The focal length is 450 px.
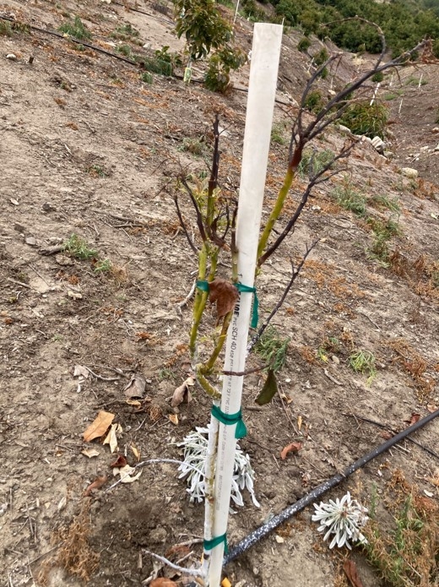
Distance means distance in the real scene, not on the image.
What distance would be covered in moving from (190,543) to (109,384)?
91 centimetres

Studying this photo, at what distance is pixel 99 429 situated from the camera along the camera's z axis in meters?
2.12

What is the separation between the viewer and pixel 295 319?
3.34m

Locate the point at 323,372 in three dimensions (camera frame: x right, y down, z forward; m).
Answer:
(0.68, 0.52, 2.95)

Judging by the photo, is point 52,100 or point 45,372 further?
point 52,100

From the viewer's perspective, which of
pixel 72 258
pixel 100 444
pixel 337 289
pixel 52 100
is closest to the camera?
pixel 100 444

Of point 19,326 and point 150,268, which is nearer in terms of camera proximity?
point 19,326

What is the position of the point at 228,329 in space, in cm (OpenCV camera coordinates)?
(2, 10, 120)

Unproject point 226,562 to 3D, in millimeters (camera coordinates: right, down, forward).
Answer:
(29, 1067, 1804)

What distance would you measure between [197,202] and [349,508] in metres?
1.61

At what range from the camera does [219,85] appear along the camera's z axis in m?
7.35

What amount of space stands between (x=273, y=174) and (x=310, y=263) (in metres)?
1.77

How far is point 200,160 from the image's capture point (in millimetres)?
5043

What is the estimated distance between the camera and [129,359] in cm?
255

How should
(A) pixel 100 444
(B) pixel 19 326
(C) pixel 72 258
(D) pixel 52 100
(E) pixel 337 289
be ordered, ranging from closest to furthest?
(A) pixel 100 444 → (B) pixel 19 326 → (C) pixel 72 258 → (E) pixel 337 289 → (D) pixel 52 100

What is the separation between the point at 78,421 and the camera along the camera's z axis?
2.14 metres

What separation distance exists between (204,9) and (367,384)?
5.80m

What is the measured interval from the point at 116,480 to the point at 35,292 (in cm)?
132

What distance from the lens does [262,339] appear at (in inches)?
117

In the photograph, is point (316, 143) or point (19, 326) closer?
point (19, 326)

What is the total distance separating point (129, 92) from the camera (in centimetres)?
609

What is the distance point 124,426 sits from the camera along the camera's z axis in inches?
86.5

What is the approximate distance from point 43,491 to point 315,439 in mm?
1389
